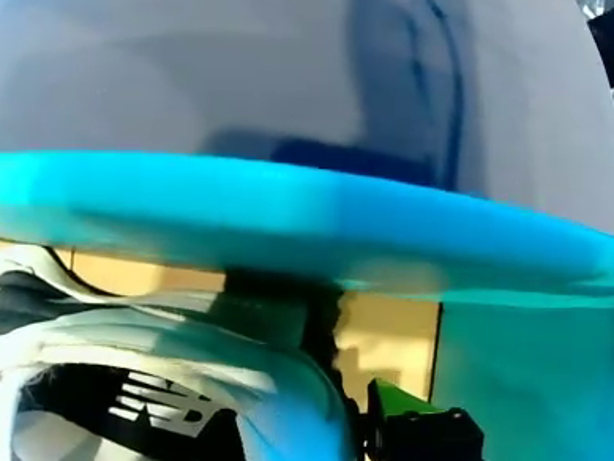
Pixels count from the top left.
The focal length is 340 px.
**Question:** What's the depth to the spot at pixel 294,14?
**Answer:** roughly 0.204 m

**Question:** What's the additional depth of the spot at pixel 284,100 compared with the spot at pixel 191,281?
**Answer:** roughly 0.028 m

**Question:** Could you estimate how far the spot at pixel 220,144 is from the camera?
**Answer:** roughly 0.183 m

